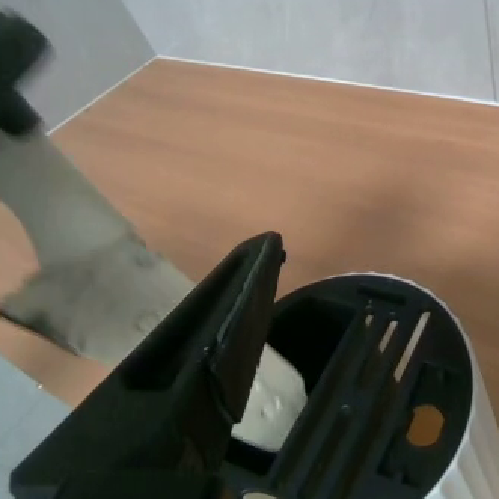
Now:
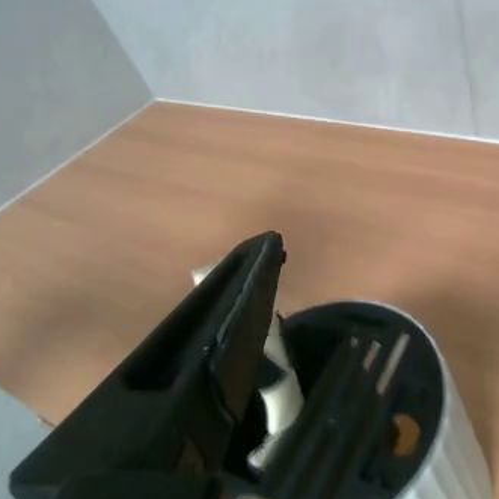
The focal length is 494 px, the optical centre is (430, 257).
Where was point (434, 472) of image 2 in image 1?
[460, 466]
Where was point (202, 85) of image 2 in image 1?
[207, 42]
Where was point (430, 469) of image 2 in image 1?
[456, 463]
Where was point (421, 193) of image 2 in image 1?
[436, 161]
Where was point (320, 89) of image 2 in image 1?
[331, 48]
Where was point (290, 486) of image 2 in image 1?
[300, 479]
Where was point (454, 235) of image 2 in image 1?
[471, 207]
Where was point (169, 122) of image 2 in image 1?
[173, 82]
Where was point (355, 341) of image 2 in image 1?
[369, 319]
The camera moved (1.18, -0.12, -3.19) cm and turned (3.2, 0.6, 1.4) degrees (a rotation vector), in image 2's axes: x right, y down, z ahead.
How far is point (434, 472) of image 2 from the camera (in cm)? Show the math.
Match in image 1: (460, 466)
Lens distortion: small
Corrected for the turn = (460, 466) rotated by (-3.2, -0.6, -1.4) degrees = (461, 498)
Shift in x = 461 − 434 = 27 px
Pixels from centre = 461 − 430 = 31 px
Depth = (focal length × move right − pixels from centre × move ahead) ÷ shift = (494 × 1.18 − 31 × (-3.19)) ÷ 27 = (582.92 − (-98.89)) ÷ 27 = 681.81 ÷ 27 = 25.3 cm
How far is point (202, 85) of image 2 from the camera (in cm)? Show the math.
Match in image 1: (207, 42)
Lens distortion: small
Corrected for the turn = (207, 42) rotated by (-3.2, -0.6, -1.4) degrees = (201, 79)
Shift in y = 79 − 85 = -6 px, too small to triangulate
Estimated depth ≈ 99.2 cm
